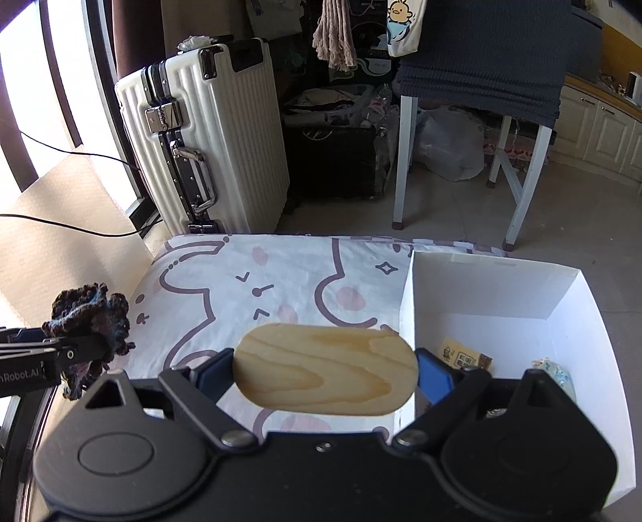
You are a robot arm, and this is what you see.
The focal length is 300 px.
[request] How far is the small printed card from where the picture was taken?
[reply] The small printed card has a depth from the camera of 338 millimetres.
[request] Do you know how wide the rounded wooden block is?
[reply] For the rounded wooden block, the width is 38 millimetres.
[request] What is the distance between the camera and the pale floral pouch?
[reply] Looking through the camera, the pale floral pouch is about 298 millimetres away.
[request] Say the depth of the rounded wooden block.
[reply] The rounded wooden block is at a depth of 119 millimetres.
